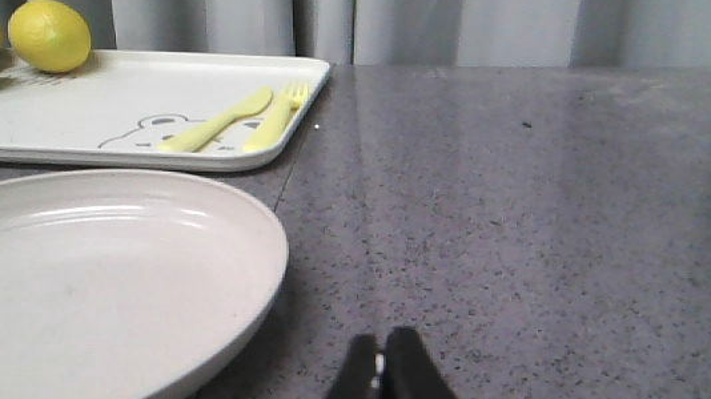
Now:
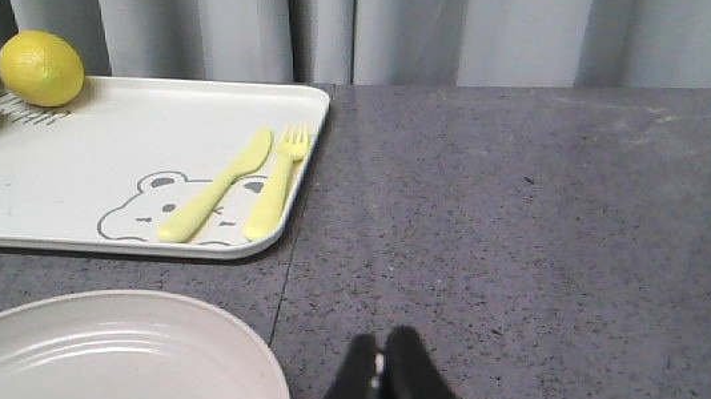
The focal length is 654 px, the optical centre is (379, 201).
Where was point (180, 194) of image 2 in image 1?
[180, 129]
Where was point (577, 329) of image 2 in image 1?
[576, 219]
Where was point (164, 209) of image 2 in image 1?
[163, 138]
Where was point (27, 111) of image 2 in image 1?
[33, 76]
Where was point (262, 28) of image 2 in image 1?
[266, 8]
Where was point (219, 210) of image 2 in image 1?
[218, 139]
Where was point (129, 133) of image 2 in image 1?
[133, 91]
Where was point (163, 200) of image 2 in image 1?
[163, 132]
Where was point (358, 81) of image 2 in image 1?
[358, 61]
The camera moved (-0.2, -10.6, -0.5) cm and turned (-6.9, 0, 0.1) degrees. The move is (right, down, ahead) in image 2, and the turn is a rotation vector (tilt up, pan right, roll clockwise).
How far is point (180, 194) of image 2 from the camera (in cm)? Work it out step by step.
In image 1: (180, 129)
Lens distortion: small
With the camera's turn undone = (180, 129) rotated by (6.9, 0, -0.1) degrees = (176, 48)
Parallax in y = 48 - 194 = -146 px
Pixels from centre = 48 - 201 = -153 px
Depth = (focal length * move down - pixels from centre * move ahead) / parallax = (654 * (-10.6) - (-153) * (-0.5)) / (-146) = (-6932.4 - 76.5) / (-146) = -7008.9 / (-146) = 48.0 cm
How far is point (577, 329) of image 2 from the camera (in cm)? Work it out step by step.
In image 1: (576, 219)
Lens distortion: small
With the camera's turn undone = (576, 219) rotated by (6.9, 0, -0.1) degrees = (577, 140)
Parallax in y = 140 - 329 = -189 px
Pixels from centre = 140 - 201 = -61 px
Depth = (focal length * move down - pixels from centre * move ahead) / parallax = (654 * (-10.6) - (-61) * (-0.5)) / (-189) = (-6932.4 - 30.5) / (-189) = -6962.9 / (-189) = 36.8 cm
